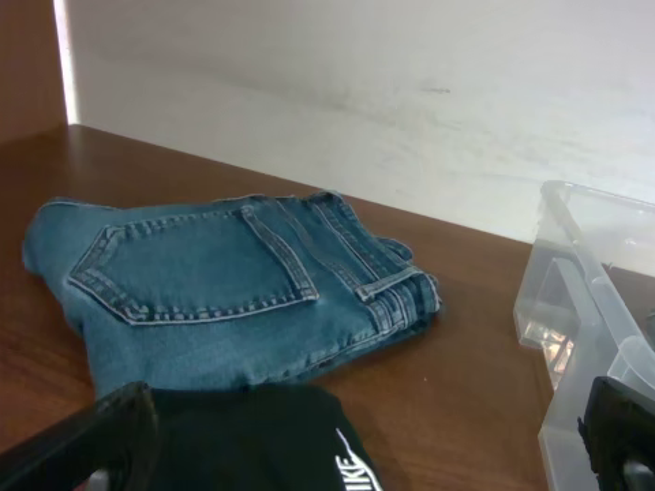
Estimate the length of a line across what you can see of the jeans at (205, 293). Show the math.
True span ≈ 26.5 cm
Endpoints: (56, 297), (435, 288)
Span in pixels = √((435 - 56)² + (297 - 288)²) = 379 px
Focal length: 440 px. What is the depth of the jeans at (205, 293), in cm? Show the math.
Depth = focal length · true span / span in pixels = 440 · 26.5 / 379 = 30.8 cm
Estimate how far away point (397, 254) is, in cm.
43.0
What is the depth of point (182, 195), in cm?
54.5
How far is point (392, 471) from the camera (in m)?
0.28
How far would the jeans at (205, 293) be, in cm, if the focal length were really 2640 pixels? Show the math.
Depth = focal length · true span / span in pixels = 2640 · 26.5 / 379 = 184.6 cm
